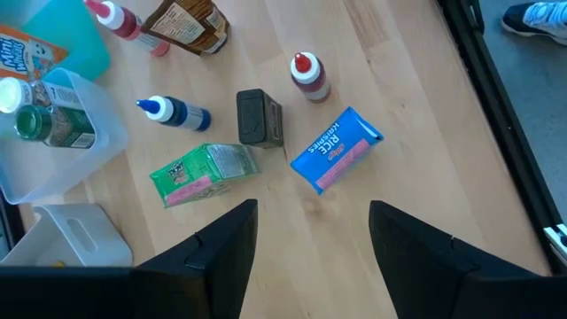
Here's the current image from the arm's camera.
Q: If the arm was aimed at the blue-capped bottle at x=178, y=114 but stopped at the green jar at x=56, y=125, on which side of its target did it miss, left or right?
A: Left
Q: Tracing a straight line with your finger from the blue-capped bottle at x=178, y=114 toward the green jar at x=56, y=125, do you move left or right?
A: Left
